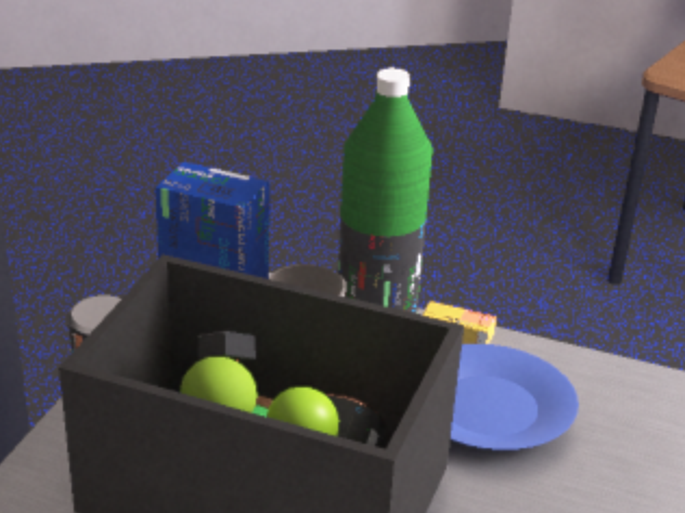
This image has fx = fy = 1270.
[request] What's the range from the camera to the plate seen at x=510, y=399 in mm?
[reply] 1326 mm.
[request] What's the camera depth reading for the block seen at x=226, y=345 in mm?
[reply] 1139 mm.
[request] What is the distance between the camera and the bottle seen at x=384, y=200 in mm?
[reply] 1276 mm.
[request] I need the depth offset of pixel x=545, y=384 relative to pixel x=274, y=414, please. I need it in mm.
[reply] 257 mm.
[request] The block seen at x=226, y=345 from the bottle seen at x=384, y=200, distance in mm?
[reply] 242 mm.
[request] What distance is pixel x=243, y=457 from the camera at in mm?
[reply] 1040 mm.
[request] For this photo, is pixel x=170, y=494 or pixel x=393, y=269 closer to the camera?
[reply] Pixel x=170, y=494.
